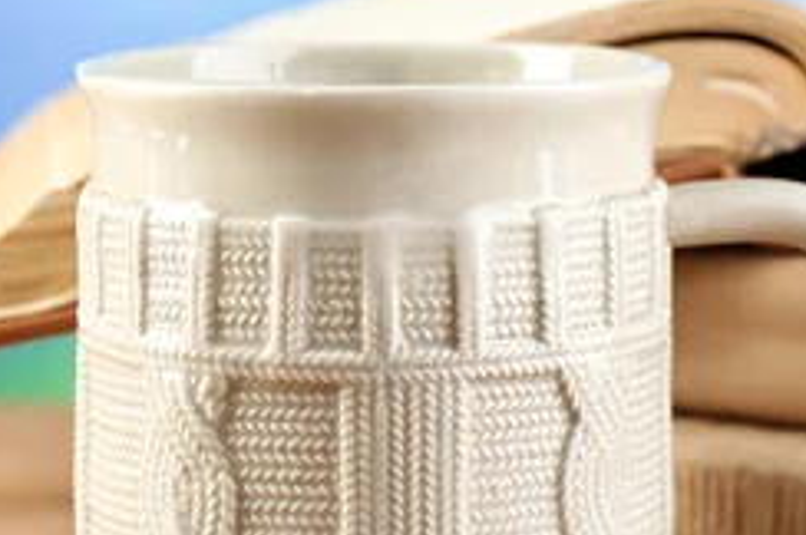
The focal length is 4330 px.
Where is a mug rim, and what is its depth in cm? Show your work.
Location: (368, 71)
Endpoints: (77, 71), (665, 71)
Size in the image = 665 − 77 = 588 px
Real size ≈ 8.6 cm
Depth = focal length × real size / size in the image = 4330 × 8.6 / 588 = 63.3 cm
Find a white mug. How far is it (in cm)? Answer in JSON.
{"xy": [414, 440], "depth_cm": 58.3}
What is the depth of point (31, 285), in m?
0.679
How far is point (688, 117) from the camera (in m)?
0.690
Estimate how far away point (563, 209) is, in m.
0.592
